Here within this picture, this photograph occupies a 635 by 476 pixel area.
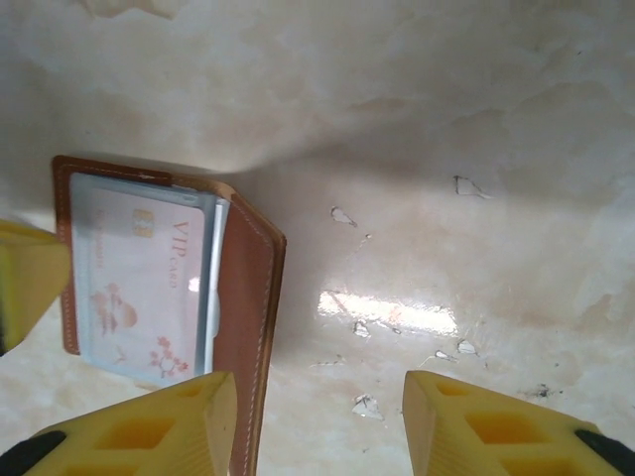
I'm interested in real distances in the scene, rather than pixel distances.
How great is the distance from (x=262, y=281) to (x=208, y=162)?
5.7cm

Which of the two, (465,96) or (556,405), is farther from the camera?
(556,405)

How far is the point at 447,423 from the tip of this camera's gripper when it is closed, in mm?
35

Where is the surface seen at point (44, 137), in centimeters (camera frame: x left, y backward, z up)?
(12.6, -17.8, 4.8)

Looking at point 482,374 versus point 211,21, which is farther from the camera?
point 482,374

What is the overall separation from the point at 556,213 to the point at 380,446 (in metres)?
0.138

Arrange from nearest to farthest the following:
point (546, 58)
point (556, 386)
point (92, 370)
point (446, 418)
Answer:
point (446, 418) < point (546, 58) < point (556, 386) < point (92, 370)

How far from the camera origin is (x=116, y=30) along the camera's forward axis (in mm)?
159

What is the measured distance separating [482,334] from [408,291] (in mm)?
39

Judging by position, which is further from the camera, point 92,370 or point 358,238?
point 92,370

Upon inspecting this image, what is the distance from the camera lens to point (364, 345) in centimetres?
18.3

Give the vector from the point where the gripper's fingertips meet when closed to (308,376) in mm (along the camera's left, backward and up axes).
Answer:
(5, -99, -31)

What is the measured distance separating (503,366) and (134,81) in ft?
0.670

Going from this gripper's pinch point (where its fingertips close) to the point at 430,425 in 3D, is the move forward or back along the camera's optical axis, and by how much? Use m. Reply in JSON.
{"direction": "back", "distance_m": 0.020}

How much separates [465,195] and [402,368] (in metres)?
0.085

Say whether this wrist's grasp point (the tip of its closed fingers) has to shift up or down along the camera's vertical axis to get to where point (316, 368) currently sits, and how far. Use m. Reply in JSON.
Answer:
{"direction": "down", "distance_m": 0.026}

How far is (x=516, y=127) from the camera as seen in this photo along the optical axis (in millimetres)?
146

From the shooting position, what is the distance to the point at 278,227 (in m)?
0.173

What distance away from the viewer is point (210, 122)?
0.164 m

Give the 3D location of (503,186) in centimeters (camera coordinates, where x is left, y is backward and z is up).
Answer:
(-7.3, -15.3, 2.2)

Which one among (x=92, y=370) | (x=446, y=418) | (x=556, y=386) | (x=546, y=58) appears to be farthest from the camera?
(x=92, y=370)

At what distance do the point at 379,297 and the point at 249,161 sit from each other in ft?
0.270

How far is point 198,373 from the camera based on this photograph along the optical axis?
0.184 metres

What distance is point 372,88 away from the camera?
0.151 meters

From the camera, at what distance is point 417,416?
3.22 inches

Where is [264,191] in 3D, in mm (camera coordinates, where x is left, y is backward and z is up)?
(23, -169, 22)

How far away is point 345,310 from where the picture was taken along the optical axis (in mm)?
179
